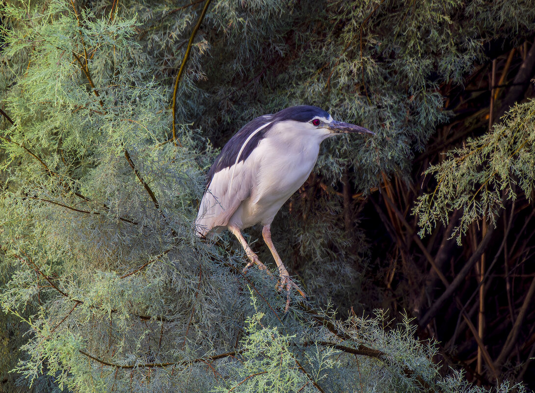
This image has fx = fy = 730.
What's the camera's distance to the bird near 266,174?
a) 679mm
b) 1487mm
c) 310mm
b) 1487mm
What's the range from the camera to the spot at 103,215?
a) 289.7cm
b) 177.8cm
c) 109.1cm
c) 109.1cm
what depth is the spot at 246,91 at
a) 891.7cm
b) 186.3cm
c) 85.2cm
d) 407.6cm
b) 186.3cm
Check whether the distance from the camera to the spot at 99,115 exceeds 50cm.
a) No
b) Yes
b) Yes
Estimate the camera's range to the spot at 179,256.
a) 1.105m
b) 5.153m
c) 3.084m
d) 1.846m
a) 1.105m
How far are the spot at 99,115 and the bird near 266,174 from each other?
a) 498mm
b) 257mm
a) 498mm
